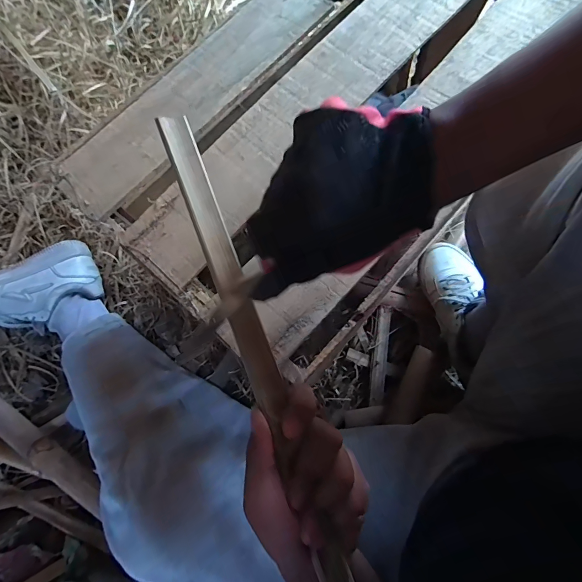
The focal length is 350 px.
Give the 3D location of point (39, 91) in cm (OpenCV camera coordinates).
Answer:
(-48.3, -38.2, 66.7)

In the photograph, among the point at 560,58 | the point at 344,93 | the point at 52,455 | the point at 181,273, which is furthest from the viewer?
the point at 52,455

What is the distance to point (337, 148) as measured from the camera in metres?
0.204

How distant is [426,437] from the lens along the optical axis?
45.1cm

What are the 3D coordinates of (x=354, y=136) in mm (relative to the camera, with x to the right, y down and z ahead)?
(38, -92, 206)

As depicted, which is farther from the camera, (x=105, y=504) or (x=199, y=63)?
(x=105, y=504)

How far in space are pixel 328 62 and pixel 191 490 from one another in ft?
1.870

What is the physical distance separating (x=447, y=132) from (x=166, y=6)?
80.6 cm

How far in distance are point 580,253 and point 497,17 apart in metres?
0.299

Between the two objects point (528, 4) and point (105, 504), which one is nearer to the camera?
point (528, 4)

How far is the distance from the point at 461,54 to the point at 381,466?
19.75 inches

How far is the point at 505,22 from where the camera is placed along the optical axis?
0.388 m

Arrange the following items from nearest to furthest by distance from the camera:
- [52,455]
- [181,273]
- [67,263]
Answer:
1. [181,273]
2. [52,455]
3. [67,263]

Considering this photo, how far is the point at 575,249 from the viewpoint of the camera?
0.924 ft

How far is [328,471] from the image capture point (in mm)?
235

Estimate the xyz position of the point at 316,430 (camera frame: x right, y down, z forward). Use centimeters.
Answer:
(1.7, 9.7, 24.2)

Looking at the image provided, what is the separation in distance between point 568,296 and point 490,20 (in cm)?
32.4

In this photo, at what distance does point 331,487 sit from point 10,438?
612 mm

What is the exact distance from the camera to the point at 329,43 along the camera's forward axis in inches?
15.59

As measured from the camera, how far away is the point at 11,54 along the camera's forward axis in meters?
0.634

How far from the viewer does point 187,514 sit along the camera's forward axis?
0.466 metres

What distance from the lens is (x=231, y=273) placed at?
258mm

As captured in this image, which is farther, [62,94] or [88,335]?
[62,94]
